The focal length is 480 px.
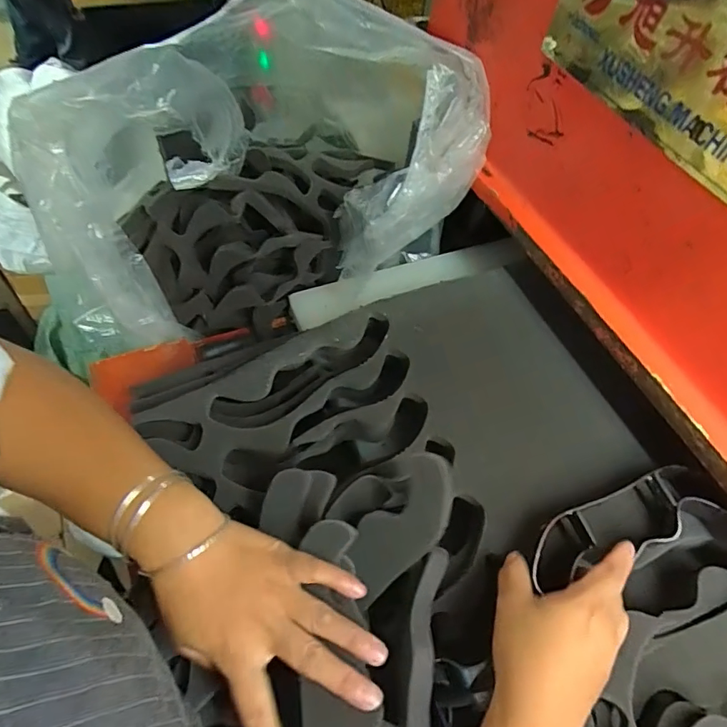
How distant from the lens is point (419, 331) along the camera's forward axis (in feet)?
1.723

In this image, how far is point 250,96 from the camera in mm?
660

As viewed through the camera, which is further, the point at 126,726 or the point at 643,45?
the point at 643,45

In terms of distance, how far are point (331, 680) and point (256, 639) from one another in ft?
0.178

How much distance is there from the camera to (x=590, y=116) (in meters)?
0.438

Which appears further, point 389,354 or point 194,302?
point 194,302

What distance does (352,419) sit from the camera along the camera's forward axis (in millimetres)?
474

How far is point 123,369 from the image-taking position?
0.566m

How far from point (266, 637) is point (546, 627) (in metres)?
0.184

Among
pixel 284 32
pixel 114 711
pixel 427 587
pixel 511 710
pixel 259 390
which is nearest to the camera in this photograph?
pixel 114 711

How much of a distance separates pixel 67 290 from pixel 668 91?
3.885 ft

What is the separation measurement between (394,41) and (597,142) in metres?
0.271

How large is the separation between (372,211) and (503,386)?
0.246 m

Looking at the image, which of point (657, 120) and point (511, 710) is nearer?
point (511, 710)

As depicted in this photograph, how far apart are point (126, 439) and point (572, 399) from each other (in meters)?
0.411

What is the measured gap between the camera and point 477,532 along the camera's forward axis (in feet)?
1.385

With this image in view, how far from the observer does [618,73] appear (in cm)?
39.9

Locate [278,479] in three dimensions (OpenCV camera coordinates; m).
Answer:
(-0.070, 0.096, 0.399)

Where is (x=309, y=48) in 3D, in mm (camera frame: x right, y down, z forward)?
(-66, -388, 587)

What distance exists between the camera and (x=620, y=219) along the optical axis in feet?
1.436

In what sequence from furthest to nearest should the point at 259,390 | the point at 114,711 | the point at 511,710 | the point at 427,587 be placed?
the point at 259,390, the point at 427,587, the point at 511,710, the point at 114,711

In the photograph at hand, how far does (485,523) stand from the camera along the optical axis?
16.67 inches

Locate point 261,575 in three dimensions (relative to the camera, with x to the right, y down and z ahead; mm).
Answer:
(-70, 147, 334)
